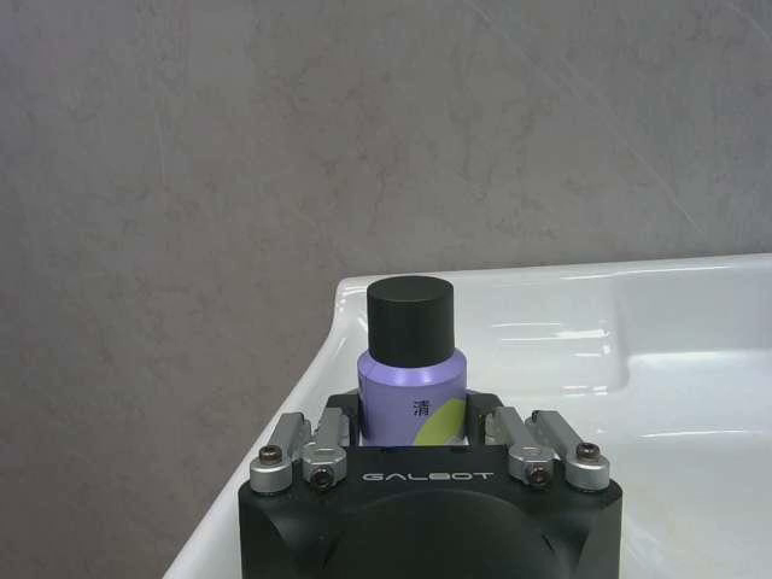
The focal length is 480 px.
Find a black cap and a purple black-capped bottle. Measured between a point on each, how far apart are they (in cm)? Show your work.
Black cap: at (408, 306), depth: about 17.9 cm
Purple black-capped bottle: at (411, 367), depth: about 18.5 cm
Gap in the image plane: about 2.4 cm
Depth gap = 18.5 - 17.9 = 0.6 cm
Straight-line distance = sqrt(gap in the image plane^2 + depth gap^2) = sqrt(2.4^2 + 0.6^2) = 2.5 cm
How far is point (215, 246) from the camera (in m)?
0.43
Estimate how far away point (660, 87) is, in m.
0.33
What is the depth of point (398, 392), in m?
0.18
